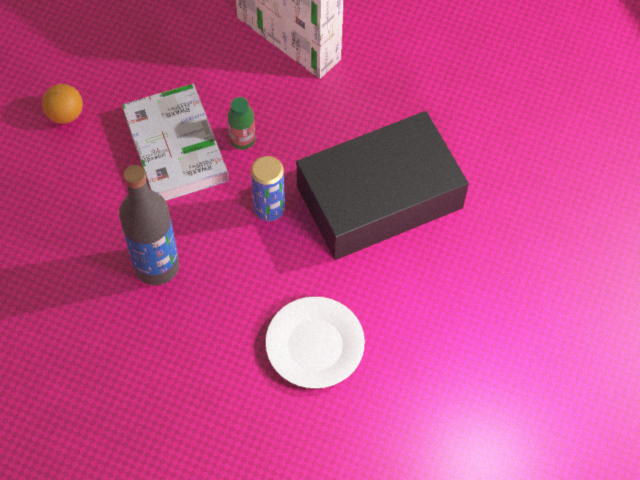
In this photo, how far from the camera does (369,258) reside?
211.0 centimetres

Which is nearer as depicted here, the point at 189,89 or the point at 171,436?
the point at 171,436

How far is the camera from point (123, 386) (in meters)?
2.002

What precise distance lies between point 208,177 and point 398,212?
0.335 meters

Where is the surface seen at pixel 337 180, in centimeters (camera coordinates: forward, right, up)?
(207.7, 2.9, 9.8)

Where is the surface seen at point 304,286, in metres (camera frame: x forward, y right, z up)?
(2.085, -0.026, -0.077)

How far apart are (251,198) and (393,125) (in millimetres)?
273

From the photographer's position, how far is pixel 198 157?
215.9 cm

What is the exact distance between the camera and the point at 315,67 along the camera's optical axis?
225.4 centimetres

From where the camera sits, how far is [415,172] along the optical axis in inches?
82.11

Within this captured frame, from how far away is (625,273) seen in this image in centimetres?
210.1

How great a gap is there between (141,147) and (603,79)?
83.7cm

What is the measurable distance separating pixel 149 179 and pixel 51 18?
1.369 feet

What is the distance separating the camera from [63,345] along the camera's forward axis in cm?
203.4

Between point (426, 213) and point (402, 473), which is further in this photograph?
point (426, 213)

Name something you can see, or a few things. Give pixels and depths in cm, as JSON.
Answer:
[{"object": "can", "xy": [268, 188], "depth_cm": 203.6}, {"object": "bottle", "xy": [148, 230], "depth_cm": 191.7}]

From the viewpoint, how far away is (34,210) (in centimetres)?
214.6

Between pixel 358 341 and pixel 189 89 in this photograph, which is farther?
pixel 189 89
